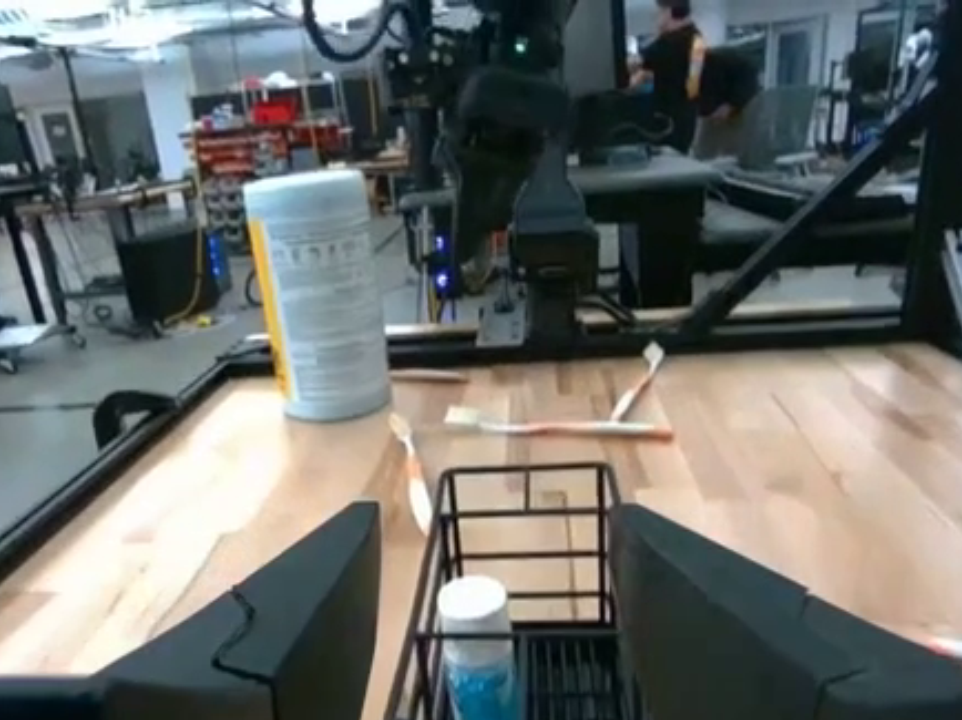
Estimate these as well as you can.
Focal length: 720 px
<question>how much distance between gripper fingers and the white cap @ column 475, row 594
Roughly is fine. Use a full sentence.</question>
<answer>The white cap @ column 475, row 594 is located 14 cm from the end effector's fingertips.</answer>
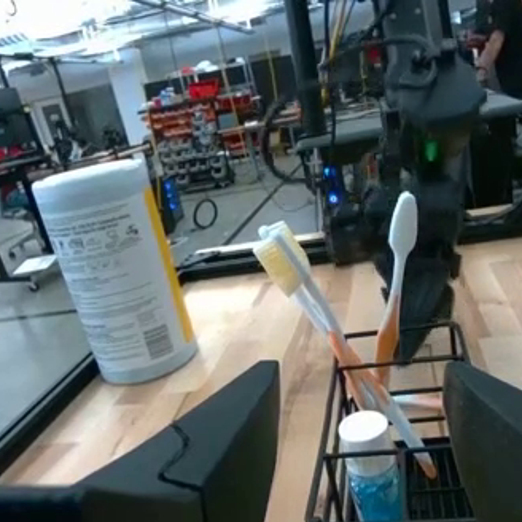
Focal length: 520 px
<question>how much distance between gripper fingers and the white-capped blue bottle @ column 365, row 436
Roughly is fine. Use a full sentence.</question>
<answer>The white-capped blue bottle @ column 365, row 436 is located 13 cm from the end effector's fingertips.</answer>
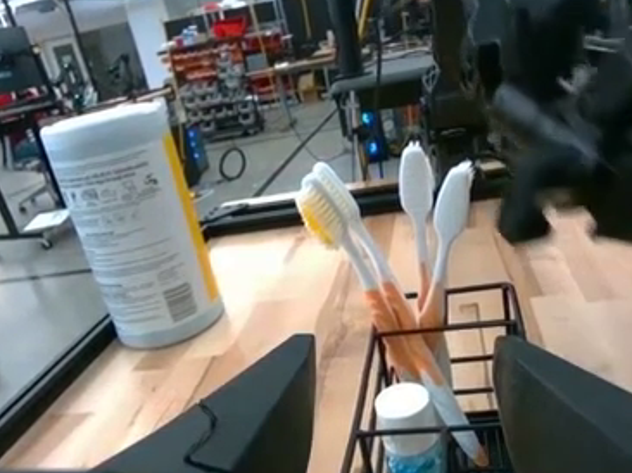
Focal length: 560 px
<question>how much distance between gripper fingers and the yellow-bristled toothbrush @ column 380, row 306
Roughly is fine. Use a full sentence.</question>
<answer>The yellow-bristled toothbrush @ column 380, row 306 is located 14 cm from the end effector's fingertips.</answer>
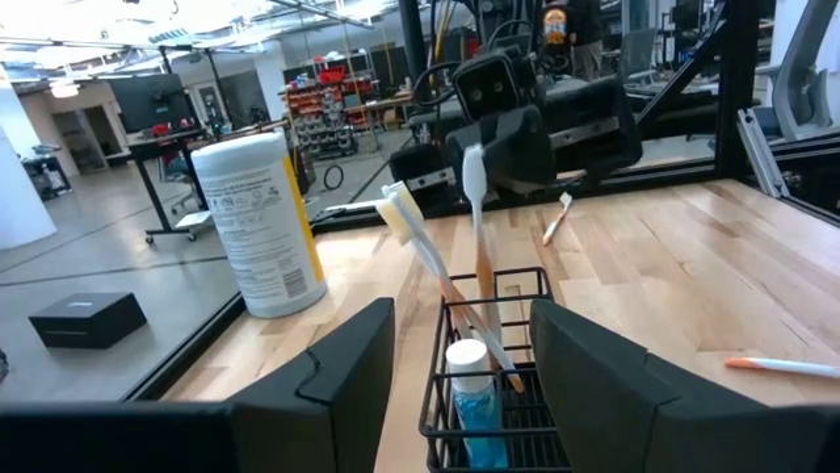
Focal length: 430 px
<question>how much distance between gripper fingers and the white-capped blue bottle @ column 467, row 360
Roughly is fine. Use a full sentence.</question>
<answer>The white-capped blue bottle @ column 467, row 360 is located 14 cm from the end effector's fingertips.</answer>
